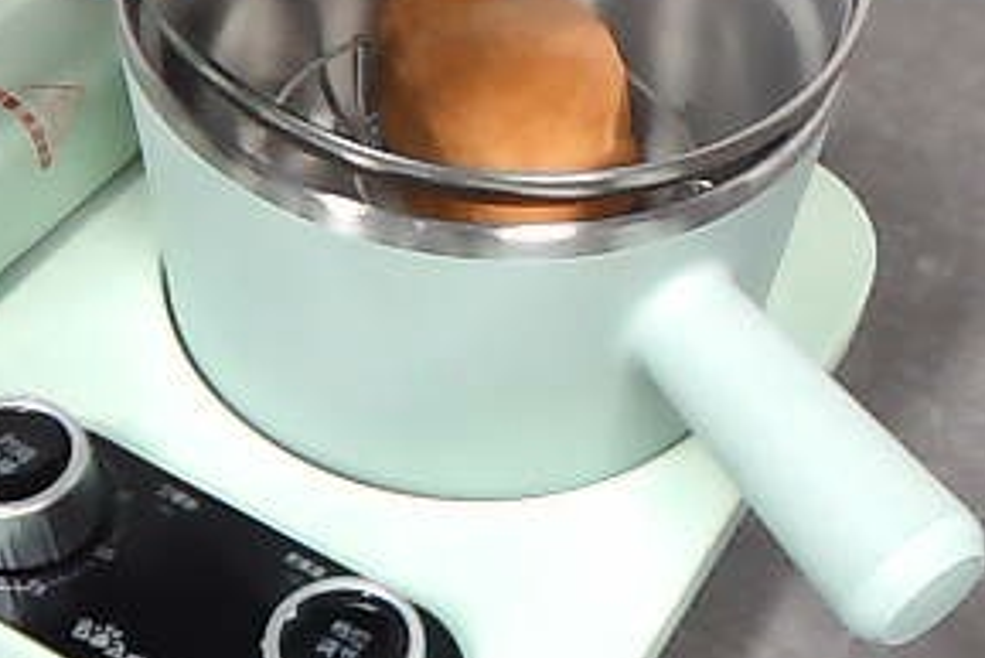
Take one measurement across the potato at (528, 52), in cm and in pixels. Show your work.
Physical span ~ 5.2 cm
Edge pixels: (381, 59), (619, 48)
Span in the image = sqrt((619 - 381)**2 + (59 - 48)**2) = 238 px
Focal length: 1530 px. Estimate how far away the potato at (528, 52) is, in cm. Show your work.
Depth = focal length * physical span / span in the image = 1530 * 5.2 / 238 = 33.4 cm
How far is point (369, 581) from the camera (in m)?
0.320
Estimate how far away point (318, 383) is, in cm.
33.3
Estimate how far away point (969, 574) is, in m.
0.290
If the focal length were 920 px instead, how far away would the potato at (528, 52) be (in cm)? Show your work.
Depth = focal length * physical span / span in the image = 920 * 5.2 / 238 = 20.1 cm
